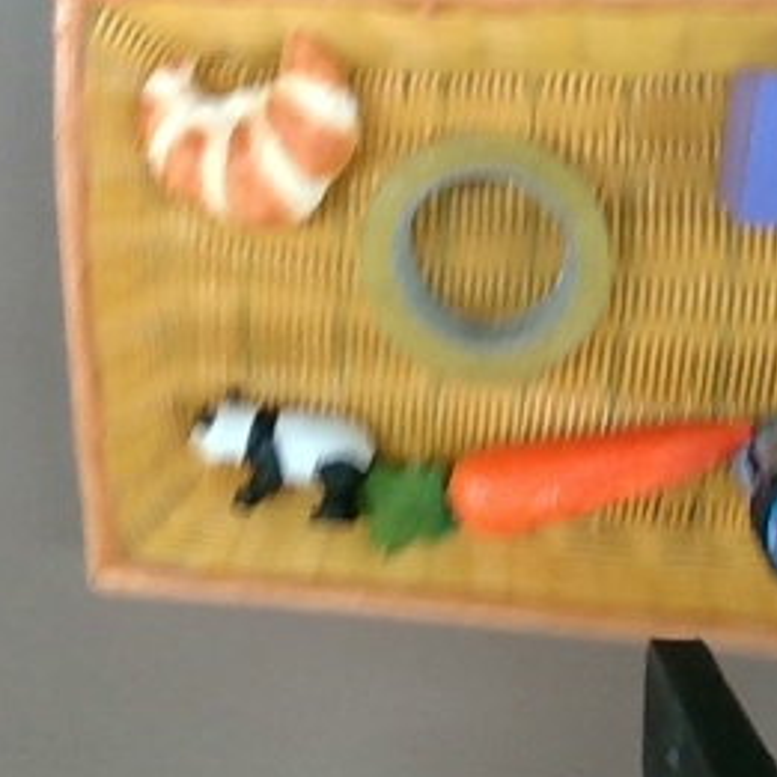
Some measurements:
[request] Would the left-right distance between the croissant toy and the tape start shrinking if the croissant toy rolled toward the right of the picture?
[reply] Yes
[request] When the croissant toy is dragged toward the photo's centre, which side of it trails, left or right?
[reply] Left
